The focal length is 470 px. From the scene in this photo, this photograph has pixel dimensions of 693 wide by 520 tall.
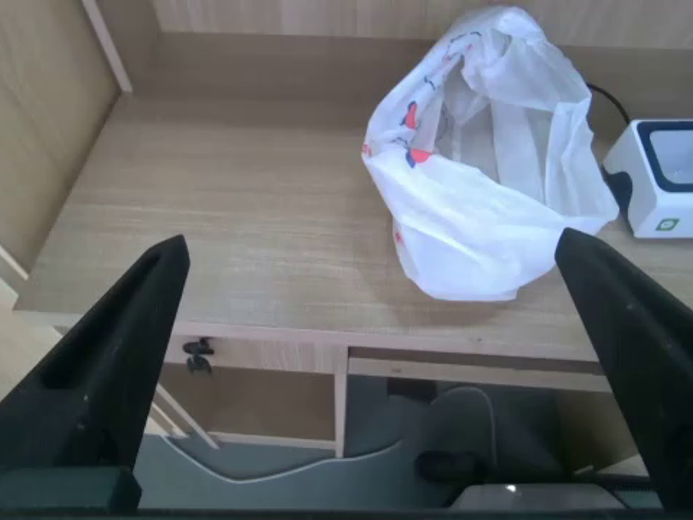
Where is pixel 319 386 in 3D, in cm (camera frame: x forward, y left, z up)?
(98.7, 5.5, -26.5)

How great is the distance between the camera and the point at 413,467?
101.3cm

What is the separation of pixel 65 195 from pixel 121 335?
0.53 metres

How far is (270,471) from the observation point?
1.00 m

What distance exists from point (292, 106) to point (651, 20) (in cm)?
49.8

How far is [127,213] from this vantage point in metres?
0.49

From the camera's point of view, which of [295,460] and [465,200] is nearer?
[465,200]

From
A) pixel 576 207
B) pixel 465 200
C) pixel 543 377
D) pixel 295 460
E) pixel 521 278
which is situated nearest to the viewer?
pixel 465 200

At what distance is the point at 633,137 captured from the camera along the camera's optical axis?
0.49 meters

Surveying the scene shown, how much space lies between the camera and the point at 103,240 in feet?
1.54

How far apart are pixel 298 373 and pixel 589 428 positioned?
0.60m

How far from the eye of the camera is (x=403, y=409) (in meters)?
1.08

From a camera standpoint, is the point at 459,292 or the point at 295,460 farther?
the point at 295,460

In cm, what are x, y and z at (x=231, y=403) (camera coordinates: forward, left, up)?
(95.5, 23.3, -29.4)

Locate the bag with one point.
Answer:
[478,159]

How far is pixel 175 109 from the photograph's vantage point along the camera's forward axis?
0.59 meters

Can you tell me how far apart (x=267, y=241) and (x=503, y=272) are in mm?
223

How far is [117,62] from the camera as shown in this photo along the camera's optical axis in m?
0.57
